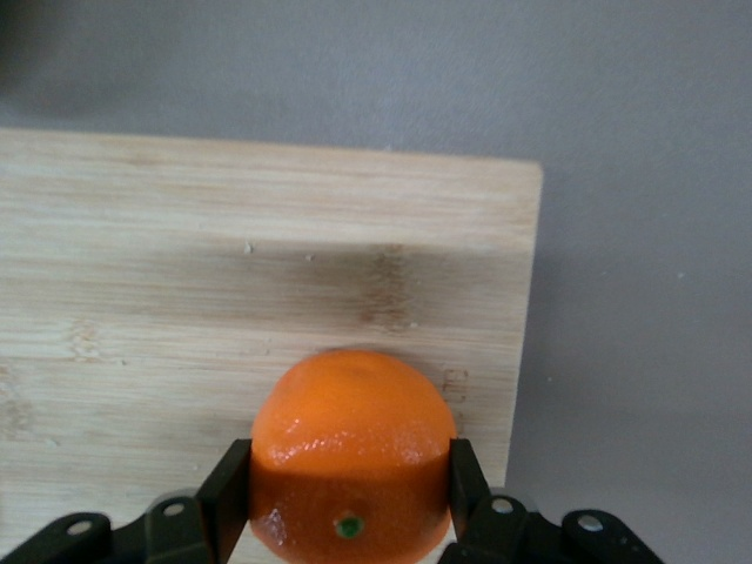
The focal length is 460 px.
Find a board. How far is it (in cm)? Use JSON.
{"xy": [176, 269], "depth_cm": 17.7}
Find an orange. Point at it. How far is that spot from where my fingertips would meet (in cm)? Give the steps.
Where the fingertips would meet: pixel (351, 459), depth ≈ 16.4 cm
Orange: pixel (354, 429), depth ≈ 13.4 cm
Ahead = object depth - fingertip depth = 13.4 - 16.4 = -3.0 cm
Right of the fingertips ≈ 0.3 cm
Down from the fingertips ≈ -2.0 cm
Total distance = √(ahead² + right² + down²) = √((-3.0)² + 0.3² + (-2.0)²) = 3.6 cm
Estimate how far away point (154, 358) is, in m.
0.18
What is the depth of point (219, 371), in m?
0.19
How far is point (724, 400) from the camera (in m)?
0.20
